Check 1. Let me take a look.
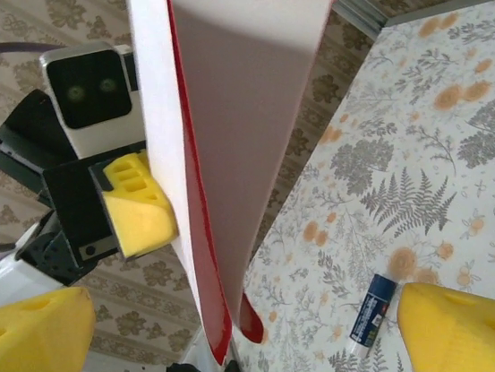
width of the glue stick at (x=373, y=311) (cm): 2.8
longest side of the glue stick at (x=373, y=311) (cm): 8.3
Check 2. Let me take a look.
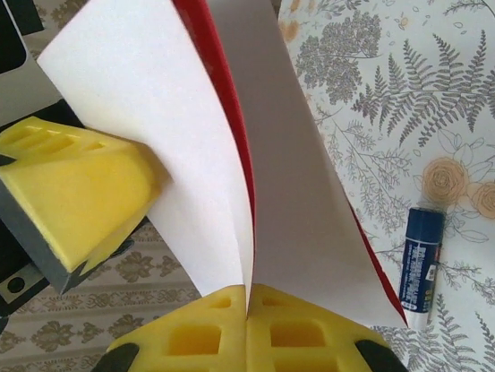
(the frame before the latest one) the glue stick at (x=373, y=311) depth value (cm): 40.9
